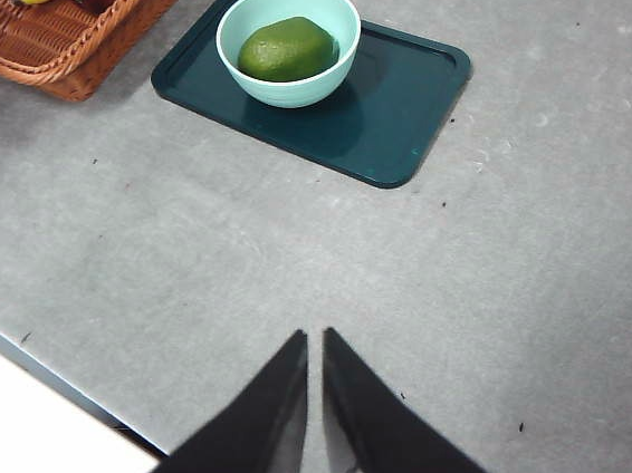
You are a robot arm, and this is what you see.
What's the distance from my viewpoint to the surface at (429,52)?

Around 46.9 cm

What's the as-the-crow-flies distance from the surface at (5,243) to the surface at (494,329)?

Around 38.4 cm

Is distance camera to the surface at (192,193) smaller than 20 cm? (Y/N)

N

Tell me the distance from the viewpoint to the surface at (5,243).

Around 40.9 cm

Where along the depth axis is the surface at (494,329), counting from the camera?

Around 35.1 cm

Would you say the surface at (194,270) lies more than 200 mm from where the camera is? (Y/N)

Y

